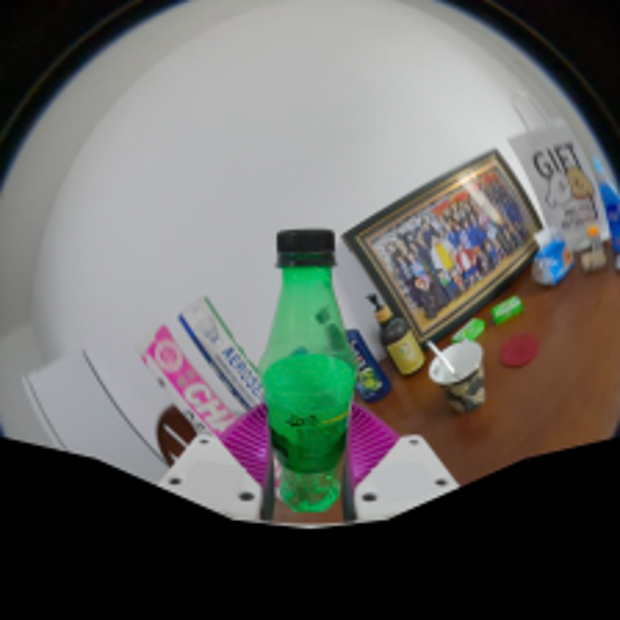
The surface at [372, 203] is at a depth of 586 millimetres.
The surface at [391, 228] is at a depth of 557 millimetres.
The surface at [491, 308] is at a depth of 490 millimetres.
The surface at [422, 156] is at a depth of 537 millimetres.
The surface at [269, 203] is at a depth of 609 millimetres.
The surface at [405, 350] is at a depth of 484 millimetres.
